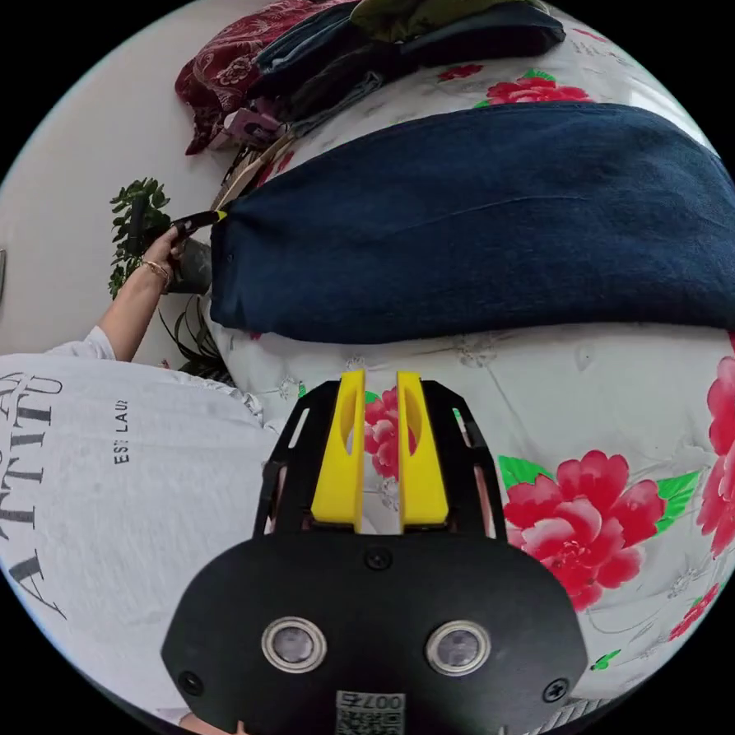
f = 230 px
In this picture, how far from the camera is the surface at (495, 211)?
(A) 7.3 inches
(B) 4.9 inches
(B) 4.9 inches
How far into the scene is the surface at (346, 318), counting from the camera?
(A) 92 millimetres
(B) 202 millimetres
(B) 202 millimetres
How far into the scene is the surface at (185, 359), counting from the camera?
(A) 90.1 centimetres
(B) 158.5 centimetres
(A) 90.1 centimetres
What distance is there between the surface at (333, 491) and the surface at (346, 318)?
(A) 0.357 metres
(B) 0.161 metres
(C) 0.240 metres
(B) 0.161 metres
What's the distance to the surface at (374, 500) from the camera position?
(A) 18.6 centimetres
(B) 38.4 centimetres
(A) 18.6 centimetres
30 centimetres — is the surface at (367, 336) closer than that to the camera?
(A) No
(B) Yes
(B) Yes
